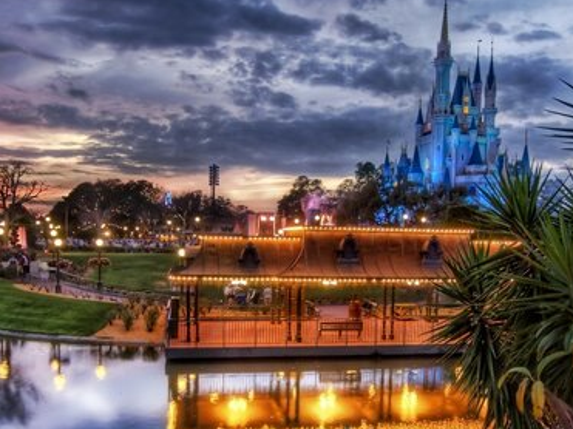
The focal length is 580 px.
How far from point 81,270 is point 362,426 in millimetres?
34863

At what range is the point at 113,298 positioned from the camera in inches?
1309

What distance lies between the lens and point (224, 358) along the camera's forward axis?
2222 centimetres

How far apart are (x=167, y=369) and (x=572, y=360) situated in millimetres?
16577

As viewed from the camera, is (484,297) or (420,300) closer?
(484,297)

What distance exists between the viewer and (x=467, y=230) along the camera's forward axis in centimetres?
2682

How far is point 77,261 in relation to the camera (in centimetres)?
5225

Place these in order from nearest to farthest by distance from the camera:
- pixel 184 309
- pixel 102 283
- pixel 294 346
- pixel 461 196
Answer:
pixel 294 346
pixel 184 309
pixel 102 283
pixel 461 196

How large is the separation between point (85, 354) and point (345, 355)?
34.0ft

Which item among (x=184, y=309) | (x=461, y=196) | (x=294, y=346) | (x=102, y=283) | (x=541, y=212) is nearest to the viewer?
(x=541, y=212)

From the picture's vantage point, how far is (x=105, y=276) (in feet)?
147

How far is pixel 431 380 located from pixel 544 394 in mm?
15797

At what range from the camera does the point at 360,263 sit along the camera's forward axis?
25.2 meters

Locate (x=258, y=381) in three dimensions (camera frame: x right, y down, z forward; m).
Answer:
(-0.97, 5.66, 19.83)

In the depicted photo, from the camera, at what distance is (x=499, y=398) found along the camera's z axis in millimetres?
7595

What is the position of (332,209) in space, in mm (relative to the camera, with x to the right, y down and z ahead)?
(6045, -734, 78091)

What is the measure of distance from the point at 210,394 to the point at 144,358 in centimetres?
518

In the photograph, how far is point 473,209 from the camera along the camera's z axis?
8.90 meters

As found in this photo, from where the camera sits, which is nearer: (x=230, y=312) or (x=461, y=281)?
(x=461, y=281)

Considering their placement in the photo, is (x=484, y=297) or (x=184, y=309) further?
(x=184, y=309)

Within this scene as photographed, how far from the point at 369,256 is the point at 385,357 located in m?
4.26

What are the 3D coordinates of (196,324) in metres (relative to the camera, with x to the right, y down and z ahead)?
(-3.63, 4.45, 23.35)

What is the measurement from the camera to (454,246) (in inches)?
1030
